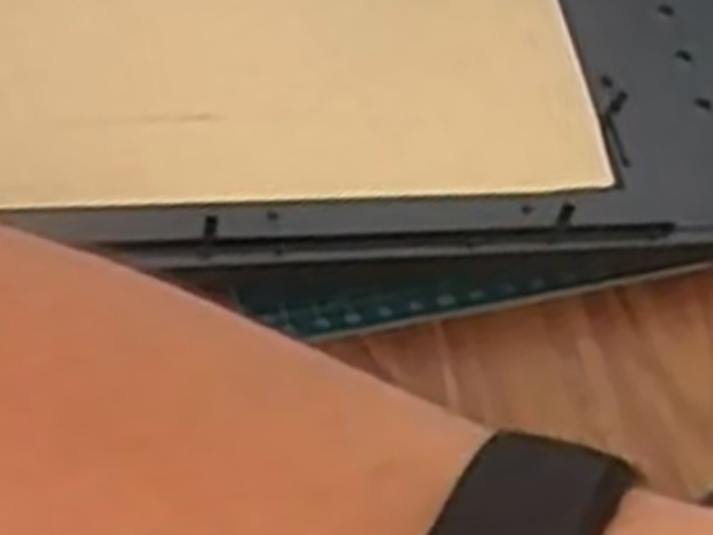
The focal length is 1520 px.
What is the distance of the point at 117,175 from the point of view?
1.514 feet

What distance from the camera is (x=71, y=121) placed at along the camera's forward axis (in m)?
0.463

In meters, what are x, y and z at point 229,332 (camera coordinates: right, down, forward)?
(-0.024, 0.012, 0.290)

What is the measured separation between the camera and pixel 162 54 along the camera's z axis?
48.7 centimetres

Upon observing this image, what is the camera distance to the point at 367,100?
49.1cm

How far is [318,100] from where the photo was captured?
0.484 meters

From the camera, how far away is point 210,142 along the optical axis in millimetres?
474

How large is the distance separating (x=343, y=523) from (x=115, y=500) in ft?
0.135

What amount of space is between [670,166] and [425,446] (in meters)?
0.253

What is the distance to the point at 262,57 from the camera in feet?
1.615

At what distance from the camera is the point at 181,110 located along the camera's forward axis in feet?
1.569

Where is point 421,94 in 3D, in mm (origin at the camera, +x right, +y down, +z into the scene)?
(21, -57, 498)

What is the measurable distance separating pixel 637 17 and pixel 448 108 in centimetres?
8.8

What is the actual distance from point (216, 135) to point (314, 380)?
20.6cm

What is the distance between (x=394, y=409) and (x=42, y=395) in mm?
63

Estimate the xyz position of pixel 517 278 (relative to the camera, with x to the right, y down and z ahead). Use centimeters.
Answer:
(4.9, 0.3, 47.8)

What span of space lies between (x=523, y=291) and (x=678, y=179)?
0.064m

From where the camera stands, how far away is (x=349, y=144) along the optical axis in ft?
1.566
